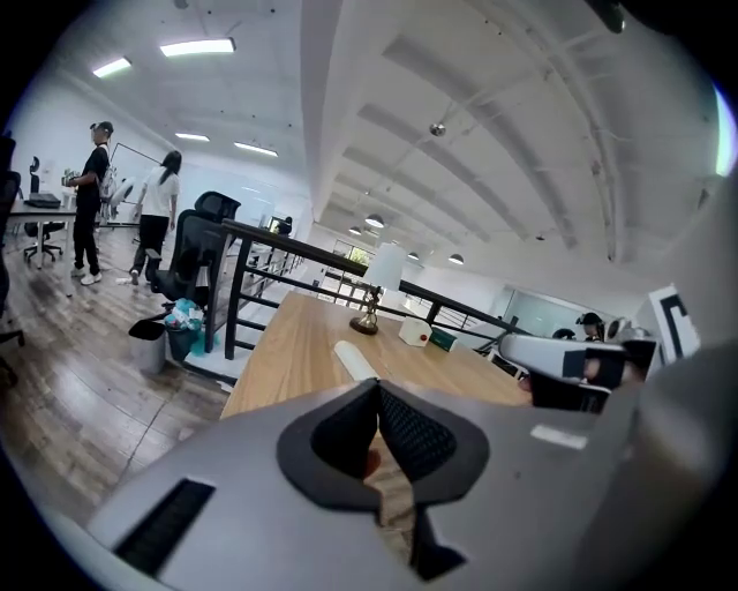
range to the spot at (x=408, y=154) (feet): 10.3
depth to the spot at (x=310, y=151) (feet): 6.1
deeper of the spot at (x=333, y=335) and the spot at (x=451, y=162): spot at (x=451, y=162)
